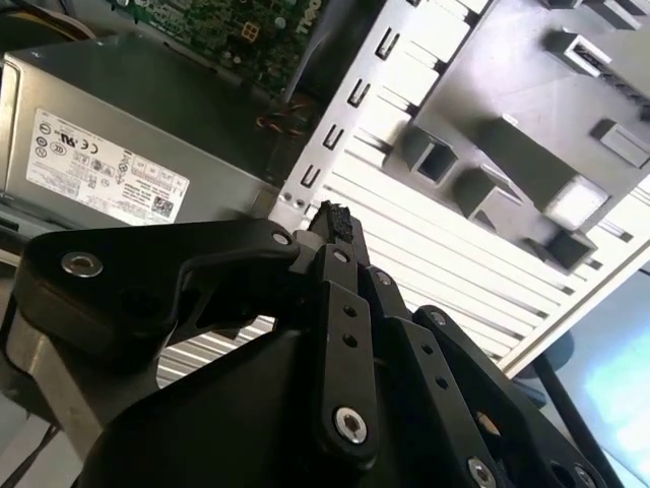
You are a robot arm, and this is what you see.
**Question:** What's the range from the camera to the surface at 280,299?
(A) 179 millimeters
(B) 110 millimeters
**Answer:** B

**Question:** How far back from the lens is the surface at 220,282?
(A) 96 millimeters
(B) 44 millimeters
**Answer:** A

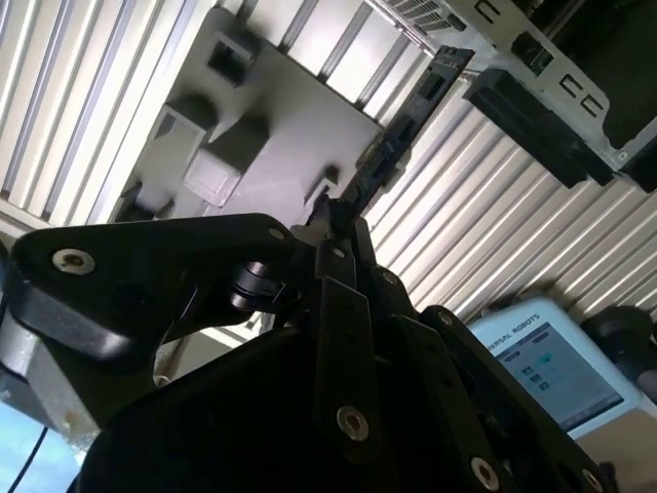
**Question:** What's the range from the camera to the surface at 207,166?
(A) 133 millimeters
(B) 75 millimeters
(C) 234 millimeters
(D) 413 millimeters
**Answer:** C

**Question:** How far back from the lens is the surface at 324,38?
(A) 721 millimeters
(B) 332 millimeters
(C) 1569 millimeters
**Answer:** B

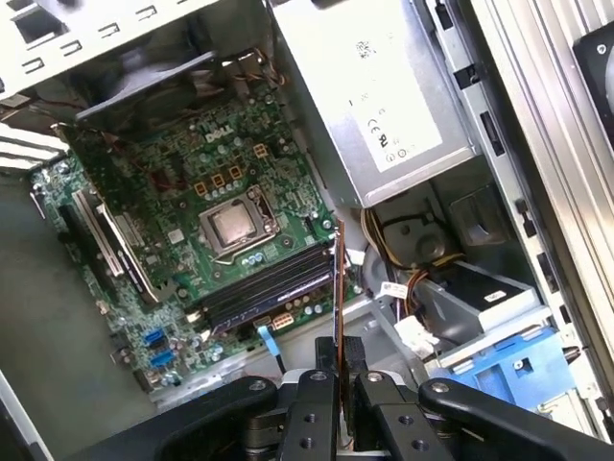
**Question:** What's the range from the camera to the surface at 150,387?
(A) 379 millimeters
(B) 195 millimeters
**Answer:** A

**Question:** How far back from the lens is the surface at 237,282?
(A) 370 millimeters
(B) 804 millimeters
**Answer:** A

